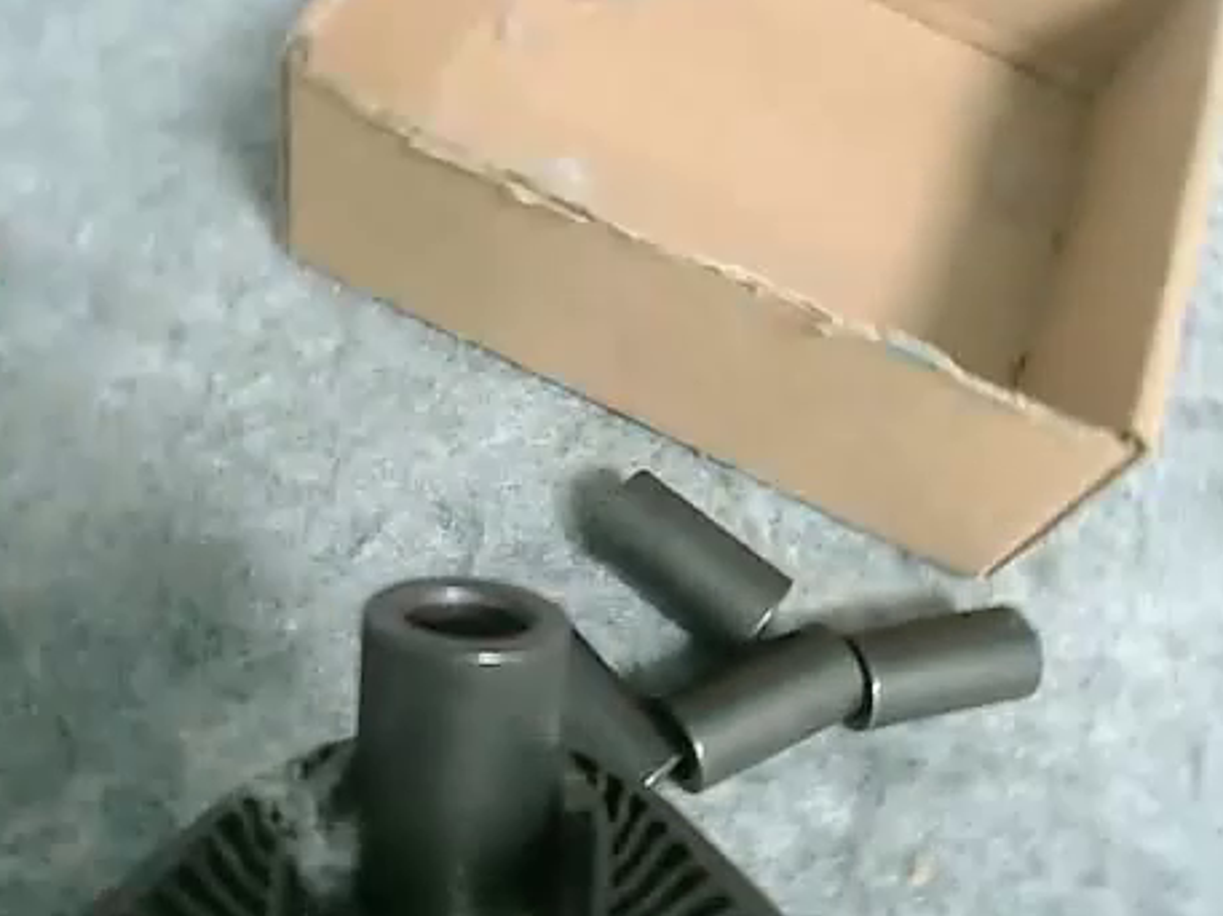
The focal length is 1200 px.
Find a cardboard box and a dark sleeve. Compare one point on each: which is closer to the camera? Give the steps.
Cardboard box: pixel (694, 357), depth ≈ 21.1 cm
Dark sleeve: pixel (456, 705), depth ≈ 10.0 cm
Compare the depths: 10.0 < 21.1
Closer to the camera: dark sleeve
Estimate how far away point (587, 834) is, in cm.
11.1
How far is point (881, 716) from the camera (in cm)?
20.8
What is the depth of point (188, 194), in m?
0.245
